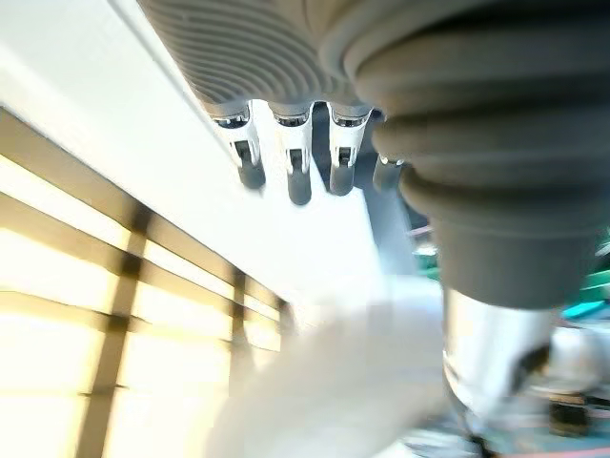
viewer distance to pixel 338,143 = 0.159 metres
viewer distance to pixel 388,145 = 0.066 metres
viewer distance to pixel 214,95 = 0.094 metres
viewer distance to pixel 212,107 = 0.103 metres
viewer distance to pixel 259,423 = 0.209 metres
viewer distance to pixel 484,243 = 0.067 metres
